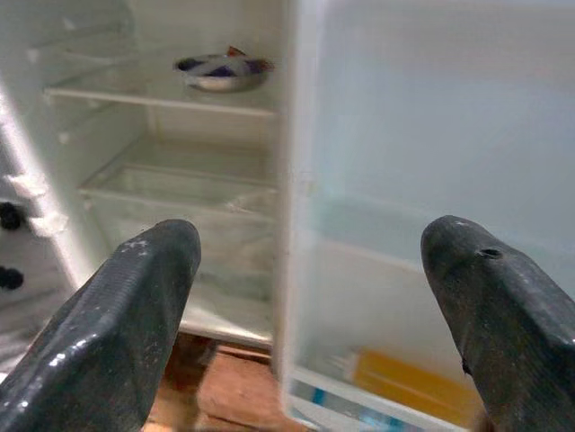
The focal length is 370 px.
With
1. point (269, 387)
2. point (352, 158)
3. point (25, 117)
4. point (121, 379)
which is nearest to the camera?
point (121, 379)

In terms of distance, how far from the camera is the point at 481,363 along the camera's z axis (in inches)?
2.95

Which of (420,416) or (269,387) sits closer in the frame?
(420,416)

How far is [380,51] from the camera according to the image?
24.1 centimetres

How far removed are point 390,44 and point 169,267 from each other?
0.728ft

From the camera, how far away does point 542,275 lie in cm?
6.7

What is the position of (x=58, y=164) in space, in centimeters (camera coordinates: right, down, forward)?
(-37.7, -8.5, 59.9)

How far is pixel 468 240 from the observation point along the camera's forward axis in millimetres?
83

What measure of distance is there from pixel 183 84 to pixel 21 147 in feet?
0.829

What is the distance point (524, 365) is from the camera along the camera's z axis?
62mm

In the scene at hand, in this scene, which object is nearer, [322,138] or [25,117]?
[322,138]

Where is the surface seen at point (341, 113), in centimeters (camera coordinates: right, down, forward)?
(3.9, -7.5, 27.0)

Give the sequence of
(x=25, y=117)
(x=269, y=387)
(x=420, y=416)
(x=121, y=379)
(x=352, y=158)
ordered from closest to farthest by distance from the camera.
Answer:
(x=121, y=379) < (x=352, y=158) < (x=420, y=416) < (x=25, y=117) < (x=269, y=387)

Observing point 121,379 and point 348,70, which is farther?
point 348,70

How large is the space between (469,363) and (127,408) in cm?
7.0

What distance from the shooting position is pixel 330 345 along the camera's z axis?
1.659ft

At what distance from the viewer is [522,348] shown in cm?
6.2

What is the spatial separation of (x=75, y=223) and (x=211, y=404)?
40.3cm

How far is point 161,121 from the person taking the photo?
2.745ft

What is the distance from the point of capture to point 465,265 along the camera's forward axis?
0.079 meters

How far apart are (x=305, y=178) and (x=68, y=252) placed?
1.789 feet

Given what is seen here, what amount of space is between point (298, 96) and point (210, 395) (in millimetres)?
573

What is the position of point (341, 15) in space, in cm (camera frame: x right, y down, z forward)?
(3.3, -12.4, 22.5)
